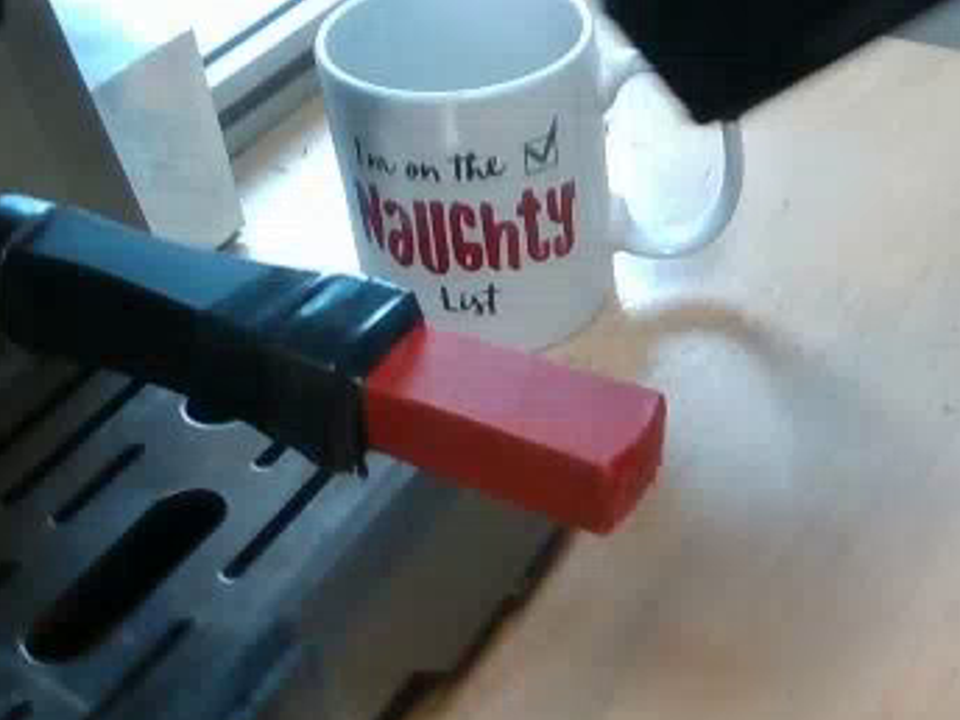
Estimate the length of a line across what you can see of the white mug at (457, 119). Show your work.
Physical size ~ 10.9 cm
Edges: (333, 14), (612, 251)
Apparent size = sqrt((612 - 333)**2 + (251 - 14)**2) = 366 px
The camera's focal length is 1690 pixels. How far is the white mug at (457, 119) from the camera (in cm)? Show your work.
Distance = focal length * physical size / apparent size = 1690 * 10.9 / 366 = 50.3 cm
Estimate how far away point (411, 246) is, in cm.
50.1
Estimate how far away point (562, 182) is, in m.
0.496
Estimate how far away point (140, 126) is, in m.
0.523
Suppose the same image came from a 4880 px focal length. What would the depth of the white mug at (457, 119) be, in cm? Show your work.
Distance = focal length * physical size / apparent size = 4880 * 10.9 / 366 = 145.3 cm
